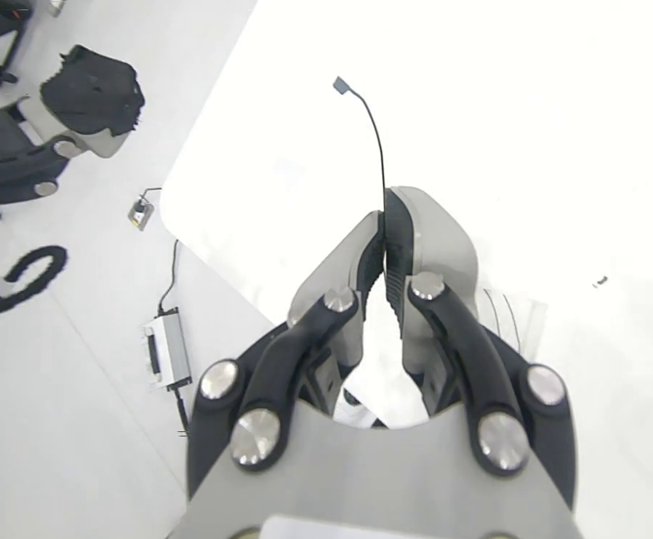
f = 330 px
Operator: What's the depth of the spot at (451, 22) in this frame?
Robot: About 26.5 centimetres.
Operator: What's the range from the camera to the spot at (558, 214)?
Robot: Around 23.8 centimetres.
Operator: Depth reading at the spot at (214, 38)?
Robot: It's 131.3 centimetres away.
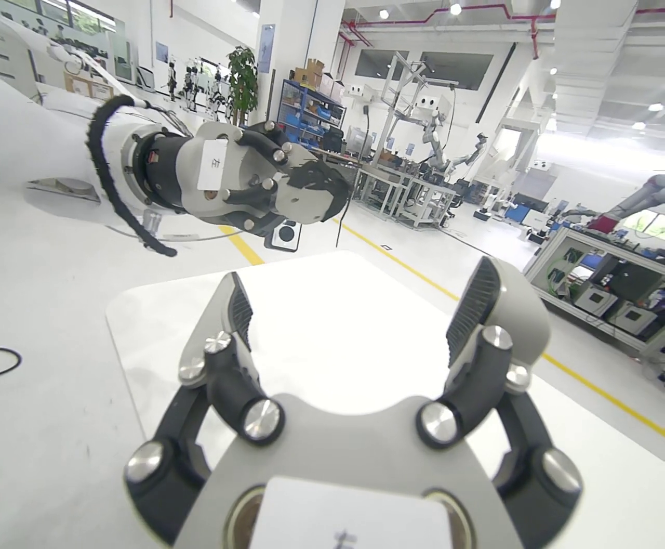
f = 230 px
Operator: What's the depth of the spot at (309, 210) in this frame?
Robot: About 16.9 centimetres.
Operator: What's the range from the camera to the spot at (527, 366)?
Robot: Around 7.1 centimetres.
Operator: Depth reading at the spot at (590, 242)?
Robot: It's 251.0 centimetres away.
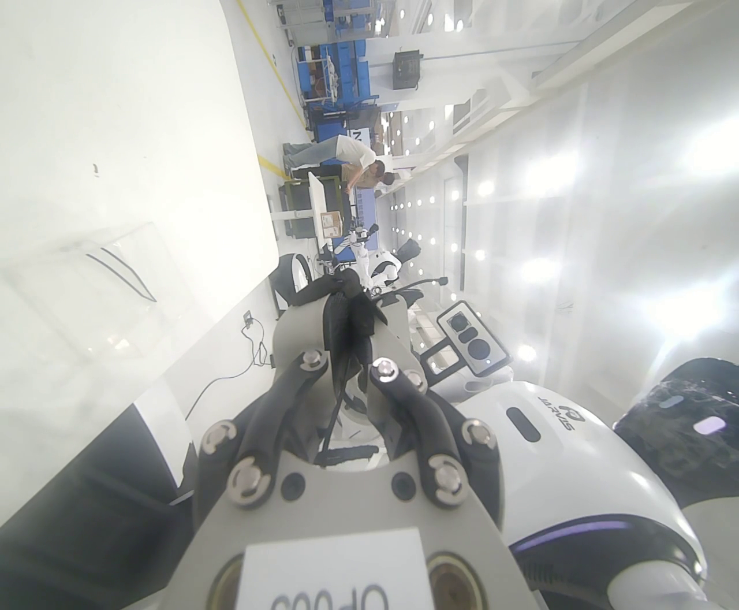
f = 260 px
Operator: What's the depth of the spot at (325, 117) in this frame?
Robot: About 520.5 centimetres.
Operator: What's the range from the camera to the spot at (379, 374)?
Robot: Around 9.3 centimetres.
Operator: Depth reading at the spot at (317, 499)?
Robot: It's 5.9 centimetres away.
